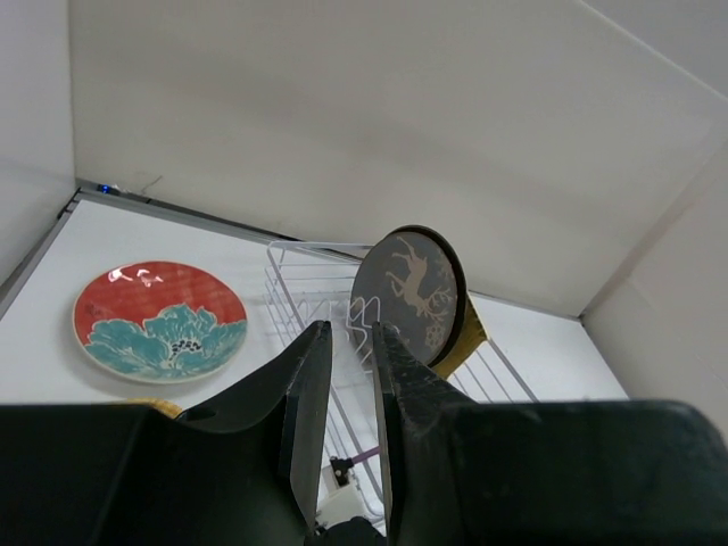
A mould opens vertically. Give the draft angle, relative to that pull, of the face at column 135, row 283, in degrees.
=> Roughly 76 deg
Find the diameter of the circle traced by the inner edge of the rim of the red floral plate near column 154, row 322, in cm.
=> Roughly 19 cm
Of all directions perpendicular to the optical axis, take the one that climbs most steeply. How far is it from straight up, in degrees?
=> Roughly 34 deg
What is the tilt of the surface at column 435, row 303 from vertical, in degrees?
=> Roughly 7 deg
